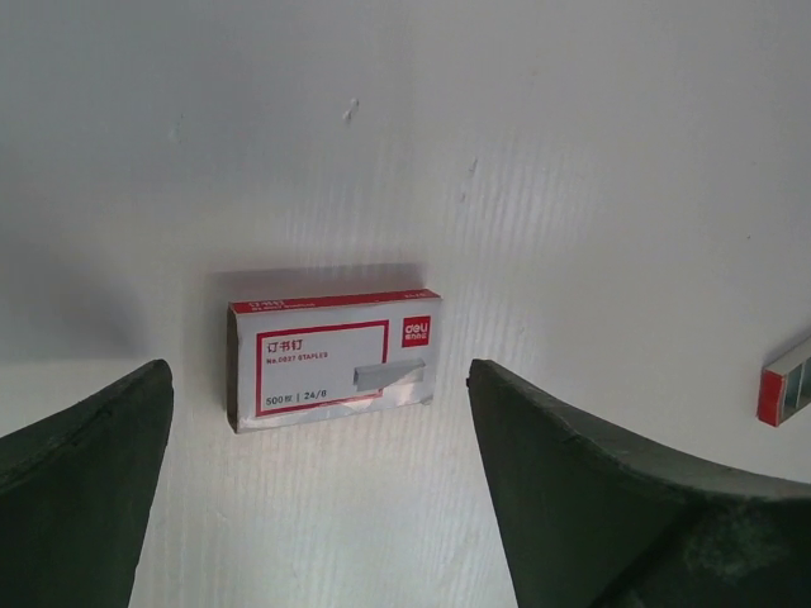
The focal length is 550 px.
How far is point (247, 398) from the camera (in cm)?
15.8
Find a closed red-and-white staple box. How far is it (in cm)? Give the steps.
Location: (335, 357)
Endpoints: (330, 297), (338, 417)
Span in pixels = √((338 - 330)² + (417 - 297)²) = 120 px
Physical span ≈ 3.9 cm
Distance = focal length · physical span / span in pixels = 550 · 3.9 / 120 = 17.9 cm
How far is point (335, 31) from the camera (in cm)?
14.3
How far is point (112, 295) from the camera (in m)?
0.145
